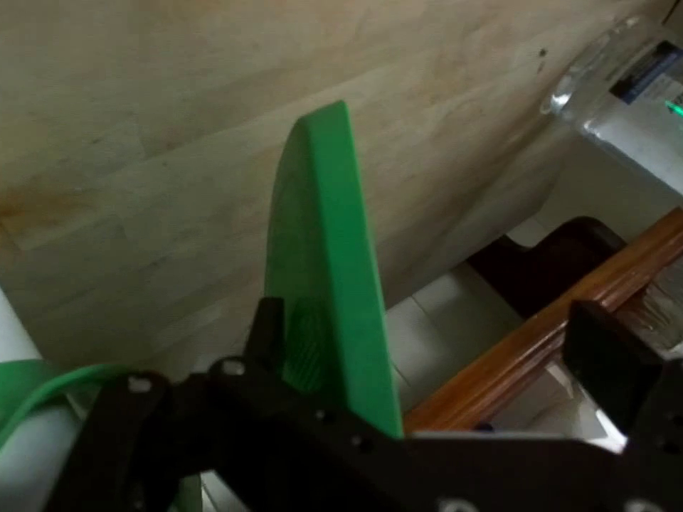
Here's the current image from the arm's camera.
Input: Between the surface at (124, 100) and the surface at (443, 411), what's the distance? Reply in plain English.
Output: Just about 0.313 metres.
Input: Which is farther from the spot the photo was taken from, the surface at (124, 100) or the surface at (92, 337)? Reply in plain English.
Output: The farther one is the surface at (92, 337).
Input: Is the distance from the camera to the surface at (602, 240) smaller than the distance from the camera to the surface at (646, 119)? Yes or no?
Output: no
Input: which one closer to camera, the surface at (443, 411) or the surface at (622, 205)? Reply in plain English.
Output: The surface at (443, 411), it seems.
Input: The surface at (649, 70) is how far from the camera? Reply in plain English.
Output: Looks like 0.393 metres.
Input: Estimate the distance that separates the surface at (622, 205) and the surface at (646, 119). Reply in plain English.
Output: approx 0.229 metres
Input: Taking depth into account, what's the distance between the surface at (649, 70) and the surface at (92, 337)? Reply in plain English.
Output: It comes to 0.421 metres.
